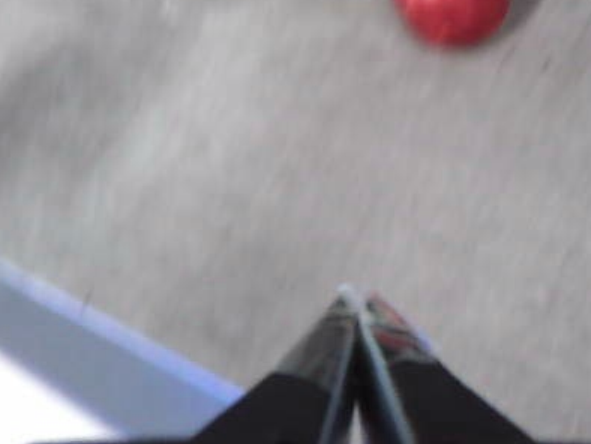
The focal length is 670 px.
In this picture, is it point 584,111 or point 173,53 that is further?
point 173,53

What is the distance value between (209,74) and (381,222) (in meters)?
0.20

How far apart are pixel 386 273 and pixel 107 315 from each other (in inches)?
7.34

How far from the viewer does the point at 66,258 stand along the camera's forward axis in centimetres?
48.6

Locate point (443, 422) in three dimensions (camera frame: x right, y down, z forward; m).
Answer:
(0.019, 0.025, 0.085)

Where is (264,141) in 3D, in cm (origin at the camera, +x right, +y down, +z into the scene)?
(-2.1, -5.4, 45.8)

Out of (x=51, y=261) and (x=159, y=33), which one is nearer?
(x=51, y=261)

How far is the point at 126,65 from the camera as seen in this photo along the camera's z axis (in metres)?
0.55

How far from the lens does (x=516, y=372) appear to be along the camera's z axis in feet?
1.09

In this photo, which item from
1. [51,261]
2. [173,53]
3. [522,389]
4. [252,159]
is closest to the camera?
[522,389]

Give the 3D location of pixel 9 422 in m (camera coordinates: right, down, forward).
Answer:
(-0.175, 0.123, 0.447)

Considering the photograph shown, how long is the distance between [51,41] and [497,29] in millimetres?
387

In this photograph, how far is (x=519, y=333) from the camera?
1.116 ft

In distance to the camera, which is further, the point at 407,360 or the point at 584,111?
the point at 584,111

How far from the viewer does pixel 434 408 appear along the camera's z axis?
88 millimetres

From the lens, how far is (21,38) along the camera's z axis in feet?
2.04

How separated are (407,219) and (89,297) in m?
0.22

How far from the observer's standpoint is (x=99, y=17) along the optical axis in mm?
591

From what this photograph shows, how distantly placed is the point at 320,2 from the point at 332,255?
0.20 m

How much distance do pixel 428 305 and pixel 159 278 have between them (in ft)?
0.58

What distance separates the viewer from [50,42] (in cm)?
60.2

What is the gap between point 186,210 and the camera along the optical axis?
461 millimetres

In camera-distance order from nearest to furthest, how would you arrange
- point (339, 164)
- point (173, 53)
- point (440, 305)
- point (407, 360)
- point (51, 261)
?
1. point (407, 360)
2. point (440, 305)
3. point (339, 164)
4. point (51, 261)
5. point (173, 53)
